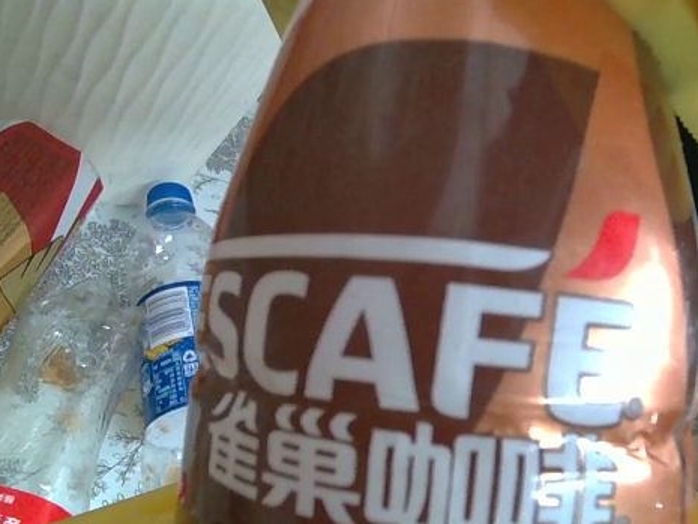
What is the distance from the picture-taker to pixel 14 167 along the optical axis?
12.07 inches

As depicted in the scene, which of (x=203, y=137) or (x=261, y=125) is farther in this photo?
(x=203, y=137)

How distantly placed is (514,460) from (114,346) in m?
0.344

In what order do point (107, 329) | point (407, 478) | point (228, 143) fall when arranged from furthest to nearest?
point (228, 143), point (107, 329), point (407, 478)

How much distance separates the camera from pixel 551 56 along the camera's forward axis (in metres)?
0.052

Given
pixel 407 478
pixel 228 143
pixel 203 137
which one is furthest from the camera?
pixel 228 143

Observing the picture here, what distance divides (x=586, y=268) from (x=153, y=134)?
1.182ft

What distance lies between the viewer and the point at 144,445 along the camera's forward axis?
0.322 metres

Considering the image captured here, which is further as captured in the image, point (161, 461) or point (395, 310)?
point (161, 461)

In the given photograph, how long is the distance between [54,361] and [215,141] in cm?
18.5

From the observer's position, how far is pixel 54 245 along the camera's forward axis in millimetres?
307

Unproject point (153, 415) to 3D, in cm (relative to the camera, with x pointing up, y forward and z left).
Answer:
(-7.9, 30.3, 10.0)

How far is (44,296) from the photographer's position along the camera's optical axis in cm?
34.6

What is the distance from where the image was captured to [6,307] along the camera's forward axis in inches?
10.81

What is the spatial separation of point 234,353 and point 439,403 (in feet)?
0.069

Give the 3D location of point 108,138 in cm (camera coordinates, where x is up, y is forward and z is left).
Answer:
(7.4, 36.3, 14.4)

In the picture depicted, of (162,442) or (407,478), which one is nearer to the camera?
(407,478)

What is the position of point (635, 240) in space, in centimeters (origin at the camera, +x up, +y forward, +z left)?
(0.2, 5.2, -2.6)

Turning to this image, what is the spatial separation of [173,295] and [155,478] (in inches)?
3.92

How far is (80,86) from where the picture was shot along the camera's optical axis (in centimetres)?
33.0

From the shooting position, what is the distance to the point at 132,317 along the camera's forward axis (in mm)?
374

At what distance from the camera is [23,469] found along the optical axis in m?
0.283

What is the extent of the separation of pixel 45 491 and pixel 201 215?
0.780 ft
